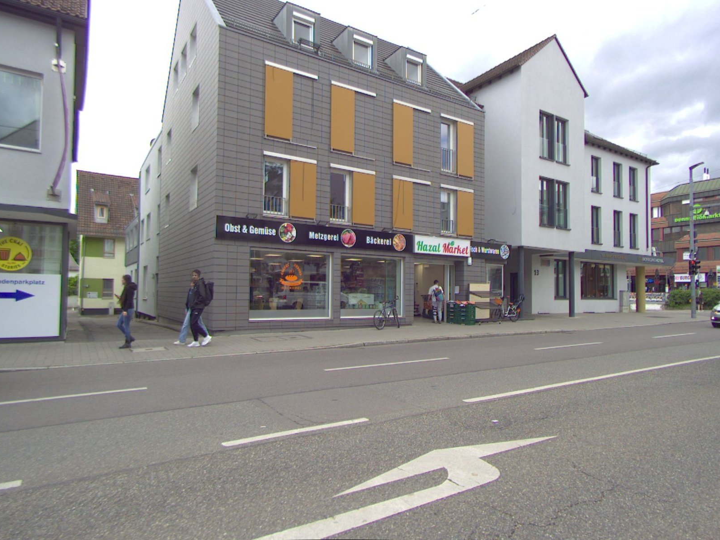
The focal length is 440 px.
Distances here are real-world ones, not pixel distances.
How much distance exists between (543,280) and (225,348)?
69.5 ft

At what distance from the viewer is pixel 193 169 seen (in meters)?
15.8

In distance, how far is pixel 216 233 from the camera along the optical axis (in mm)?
13111

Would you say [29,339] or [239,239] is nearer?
[29,339]

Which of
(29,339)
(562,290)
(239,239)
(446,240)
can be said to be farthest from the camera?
(562,290)

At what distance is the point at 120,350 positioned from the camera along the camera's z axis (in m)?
10.0

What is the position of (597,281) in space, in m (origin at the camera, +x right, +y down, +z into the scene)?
(16.93, 0.81, 32.25)

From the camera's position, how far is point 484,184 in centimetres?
2280

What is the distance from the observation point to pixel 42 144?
35.8ft

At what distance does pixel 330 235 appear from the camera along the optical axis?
49.8 feet

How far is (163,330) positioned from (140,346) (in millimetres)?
4485

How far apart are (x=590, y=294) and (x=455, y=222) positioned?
1579cm

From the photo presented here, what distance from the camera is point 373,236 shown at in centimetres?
1619

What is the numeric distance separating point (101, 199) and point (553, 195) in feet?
122

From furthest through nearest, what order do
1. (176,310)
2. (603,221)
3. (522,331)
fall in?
(603,221)
(176,310)
(522,331)

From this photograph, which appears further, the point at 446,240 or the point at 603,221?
the point at 603,221

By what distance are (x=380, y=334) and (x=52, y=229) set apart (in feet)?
30.2

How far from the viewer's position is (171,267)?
1776 cm

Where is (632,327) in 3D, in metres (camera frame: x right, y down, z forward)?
(10.43, 2.11, 17.37)

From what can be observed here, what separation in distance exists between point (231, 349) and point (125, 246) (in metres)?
28.0

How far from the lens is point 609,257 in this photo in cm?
2841

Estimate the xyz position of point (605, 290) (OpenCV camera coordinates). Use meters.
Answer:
(16.79, 1.34, 31.06)

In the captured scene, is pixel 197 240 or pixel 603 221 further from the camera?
pixel 603 221
